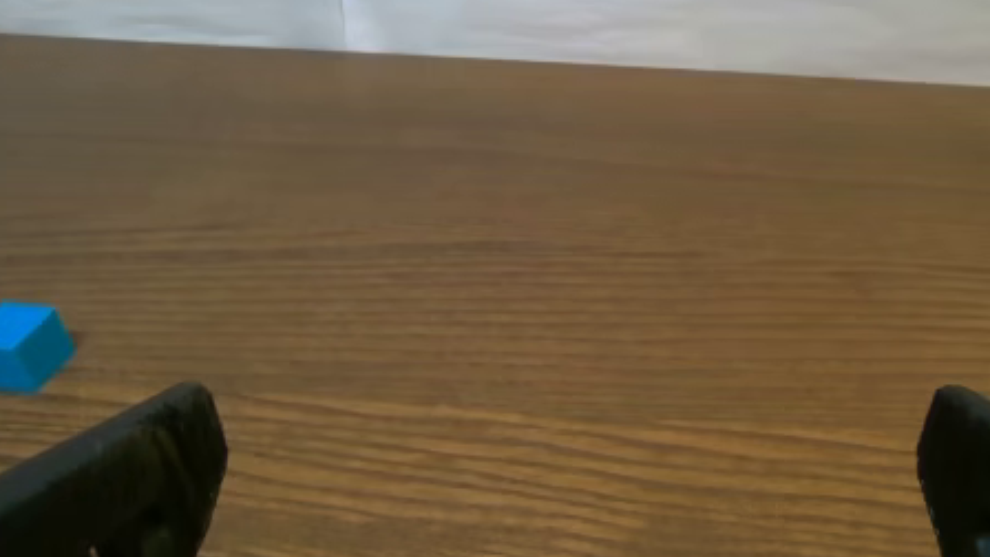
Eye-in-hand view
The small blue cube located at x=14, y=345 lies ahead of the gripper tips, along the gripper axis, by 16.0cm.
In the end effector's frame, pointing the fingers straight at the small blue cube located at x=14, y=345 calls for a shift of 23.8cm left and 12.4cm down.
